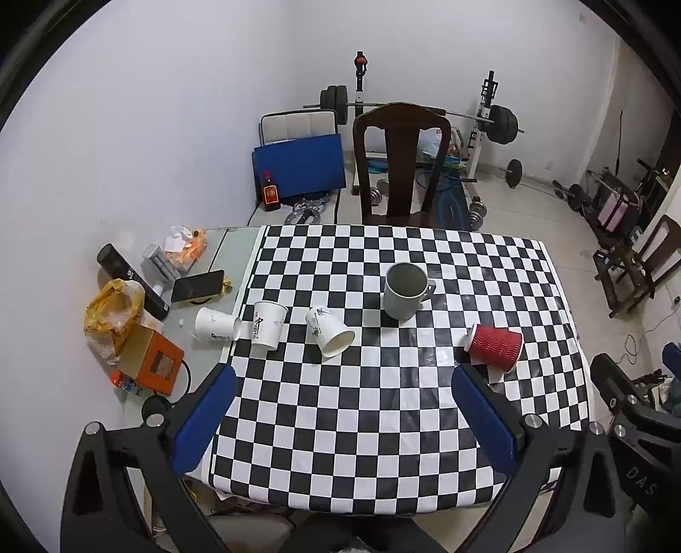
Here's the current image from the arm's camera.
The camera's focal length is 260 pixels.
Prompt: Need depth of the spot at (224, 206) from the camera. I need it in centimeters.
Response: about 97.6 cm

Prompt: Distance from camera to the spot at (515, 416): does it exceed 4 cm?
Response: yes

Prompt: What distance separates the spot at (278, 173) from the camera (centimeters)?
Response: about 121.6 cm

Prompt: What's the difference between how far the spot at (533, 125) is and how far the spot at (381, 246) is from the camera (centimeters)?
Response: about 95.7 cm

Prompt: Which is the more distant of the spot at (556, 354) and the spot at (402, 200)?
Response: the spot at (402, 200)

